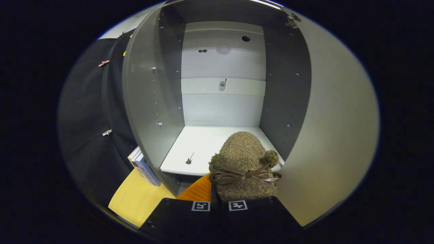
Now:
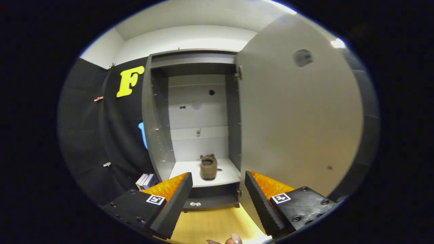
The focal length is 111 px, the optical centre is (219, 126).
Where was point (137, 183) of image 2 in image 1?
[130, 157]
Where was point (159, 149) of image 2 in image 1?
[153, 104]
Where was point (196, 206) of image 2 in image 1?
hidden
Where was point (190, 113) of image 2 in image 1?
[213, 58]
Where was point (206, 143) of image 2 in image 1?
[232, 102]
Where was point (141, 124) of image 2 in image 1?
hidden
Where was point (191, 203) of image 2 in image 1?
hidden
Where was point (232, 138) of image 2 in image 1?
[273, 98]
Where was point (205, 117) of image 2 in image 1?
[235, 65]
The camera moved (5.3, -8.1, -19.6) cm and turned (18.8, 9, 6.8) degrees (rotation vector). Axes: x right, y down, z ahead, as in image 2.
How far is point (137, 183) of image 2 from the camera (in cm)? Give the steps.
Match in image 1: (130, 157)
Lens distortion: too large to triangulate
Estimated depth ≈ 42.0 cm
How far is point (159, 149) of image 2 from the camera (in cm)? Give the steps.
Match in image 1: (153, 104)
Lens distortion: too large to triangulate
Estimated depth ≈ 39.8 cm
